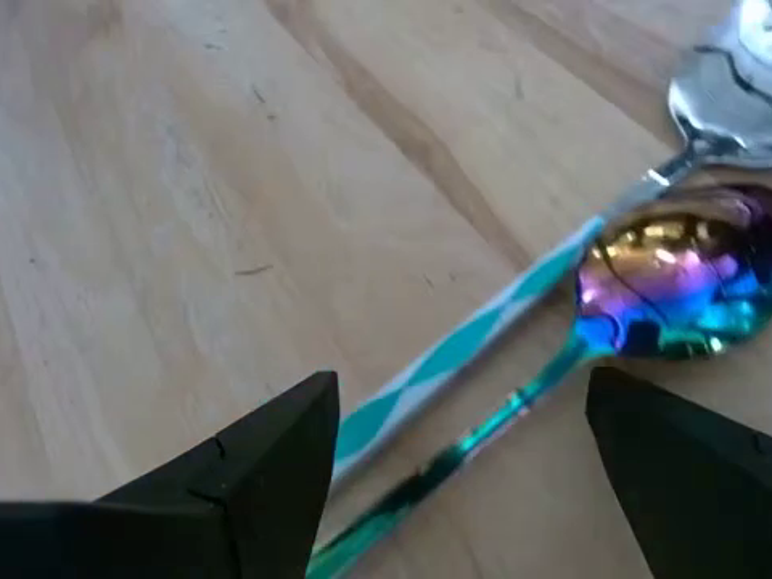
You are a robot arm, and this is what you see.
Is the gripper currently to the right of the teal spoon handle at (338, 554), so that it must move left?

Yes

